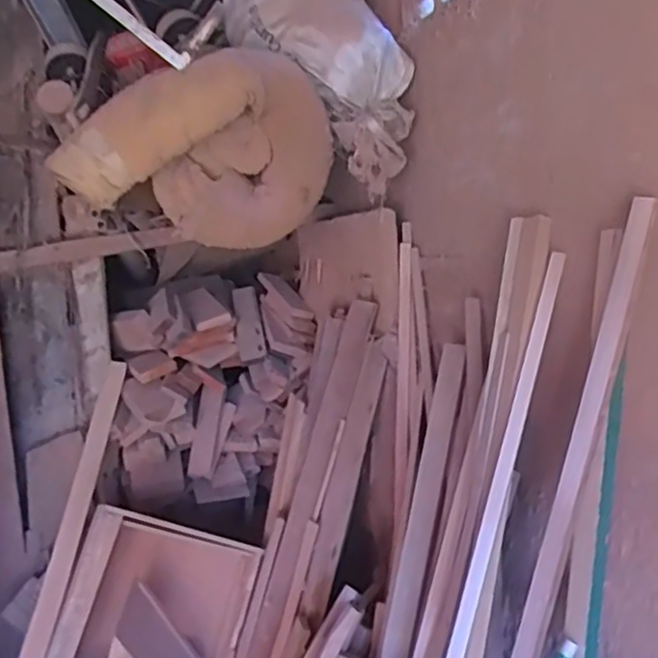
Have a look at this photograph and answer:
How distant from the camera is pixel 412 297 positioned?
1677 millimetres

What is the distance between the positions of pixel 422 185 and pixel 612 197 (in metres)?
0.618

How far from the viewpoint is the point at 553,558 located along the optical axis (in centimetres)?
106.5

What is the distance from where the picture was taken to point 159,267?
2.467 meters

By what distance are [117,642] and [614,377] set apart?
1212 millimetres

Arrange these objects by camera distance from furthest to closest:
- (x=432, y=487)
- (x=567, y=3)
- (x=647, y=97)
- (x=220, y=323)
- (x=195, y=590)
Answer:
(x=220, y=323) > (x=195, y=590) > (x=432, y=487) > (x=567, y=3) > (x=647, y=97)

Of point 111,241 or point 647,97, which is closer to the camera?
point 647,97

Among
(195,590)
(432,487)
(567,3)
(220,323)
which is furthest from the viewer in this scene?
(220,323)

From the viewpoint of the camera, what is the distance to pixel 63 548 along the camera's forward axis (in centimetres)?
181.0

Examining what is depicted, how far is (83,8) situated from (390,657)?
77.85 inches

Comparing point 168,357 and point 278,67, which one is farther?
point 168,357

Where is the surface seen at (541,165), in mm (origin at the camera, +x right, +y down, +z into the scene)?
(404, -311, 1298)

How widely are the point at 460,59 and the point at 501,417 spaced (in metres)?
0.796

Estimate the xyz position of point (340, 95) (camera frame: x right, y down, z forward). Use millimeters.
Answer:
(25, -528, 1542)

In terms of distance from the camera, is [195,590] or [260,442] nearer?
[195,590]

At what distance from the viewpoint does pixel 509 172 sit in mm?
1386

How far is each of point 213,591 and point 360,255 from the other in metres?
1.037

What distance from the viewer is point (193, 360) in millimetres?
2111

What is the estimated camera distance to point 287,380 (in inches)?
81.18

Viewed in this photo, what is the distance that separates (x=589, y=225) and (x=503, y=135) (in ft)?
1.055

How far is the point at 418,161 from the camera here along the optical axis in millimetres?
1697

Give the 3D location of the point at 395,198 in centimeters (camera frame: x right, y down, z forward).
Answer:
(17.2, -34.0, 177.7)

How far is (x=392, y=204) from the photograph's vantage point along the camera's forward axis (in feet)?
5.853
